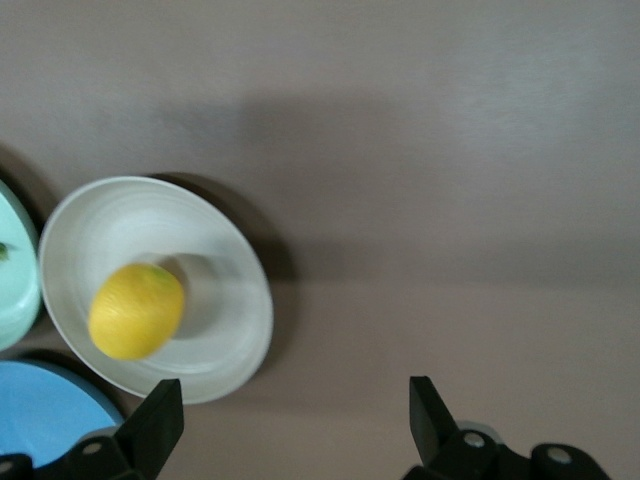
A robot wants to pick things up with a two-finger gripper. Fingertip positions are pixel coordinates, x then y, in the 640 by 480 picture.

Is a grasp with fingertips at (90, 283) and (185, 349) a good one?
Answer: Yes

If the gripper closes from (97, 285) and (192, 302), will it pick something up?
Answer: Yes

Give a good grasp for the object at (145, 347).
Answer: [[105, 260], [181, 348]]

